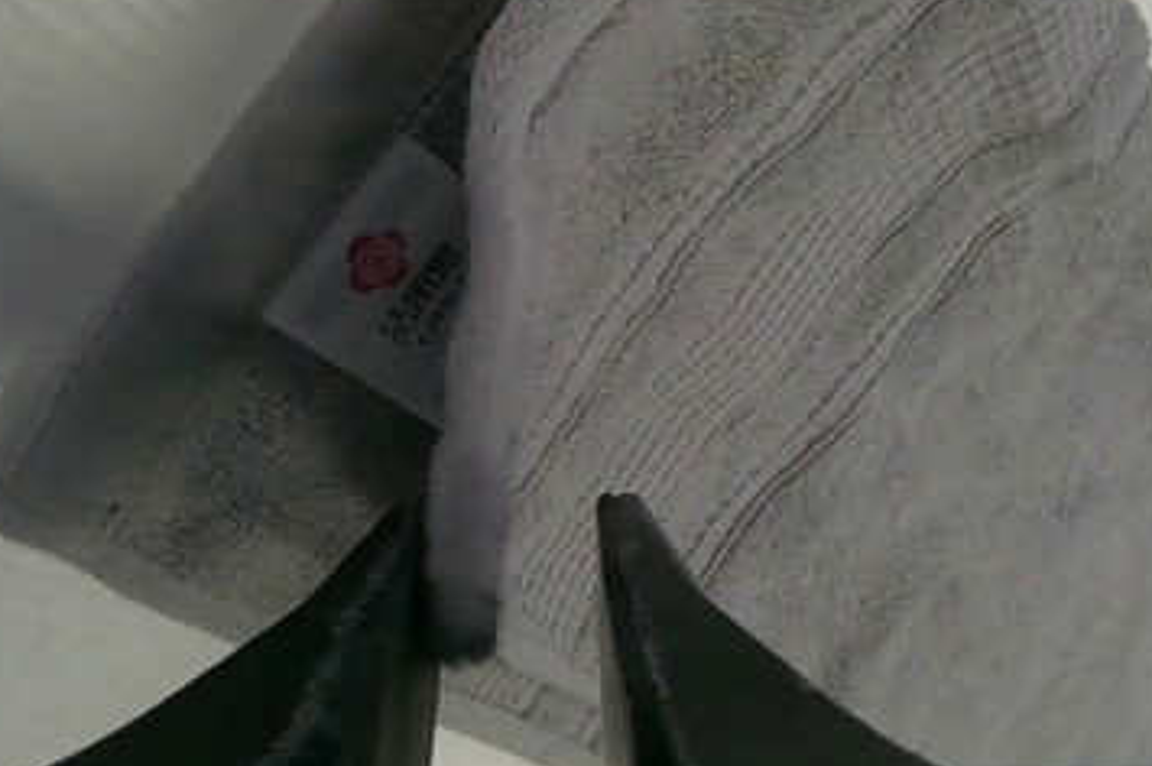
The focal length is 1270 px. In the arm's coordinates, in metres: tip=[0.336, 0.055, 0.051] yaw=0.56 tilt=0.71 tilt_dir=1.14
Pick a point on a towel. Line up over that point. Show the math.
Towel: at (829, 258)
Where the gripper would land: (469, 458)
Error right in the image ≈ 0.082 m
Error up in the image ≈ -0.002 m
Image right, in the arm's axes = (cos(yaw), sin(yaw)) = (cos(0.56), sin(0.56)) = (0.847, 0.531)
Image up, in the arm's axes = (-sin(yaw), cos(yaw)) = (-0.531, 0.847)
Move = error right * image right + error up * image up = 0.082 * (0.847, 0.531) + (-0.002) * (-0.531, 0.847) = (0.071, 0.042) m
Target = tip + move = (0.336, 0.055) + (0.071, 0.042) = (0.407, 0.097) m
Length of the move = sqrt(0.071^2 + 0.042^2) = 0.082 m
Lined up to begin with (within 0.02 m)? 0.082 >= 0.02, so no
